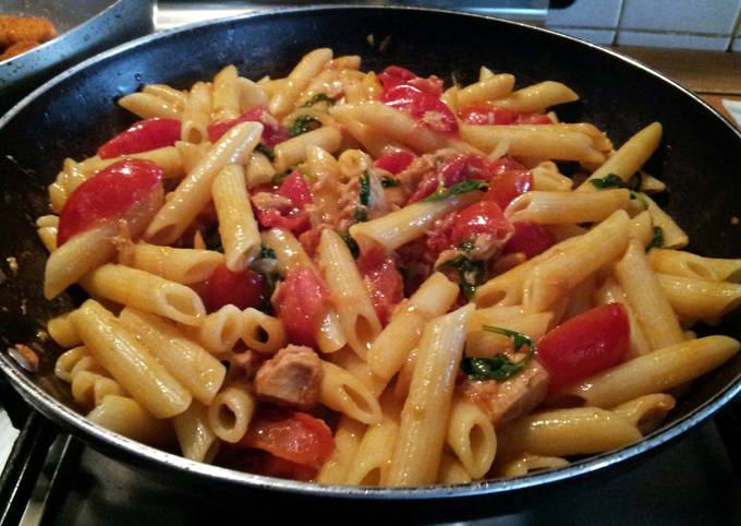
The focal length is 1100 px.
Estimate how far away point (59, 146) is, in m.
0.377
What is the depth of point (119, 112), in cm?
40.0
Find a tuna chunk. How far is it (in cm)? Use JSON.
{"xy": [509, 394], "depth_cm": 29.3}
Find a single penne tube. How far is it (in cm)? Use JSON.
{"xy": [429, 401], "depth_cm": 29.0}
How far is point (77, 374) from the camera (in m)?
0.309
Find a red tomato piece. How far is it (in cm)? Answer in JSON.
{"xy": [108, 195], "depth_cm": 33.3}
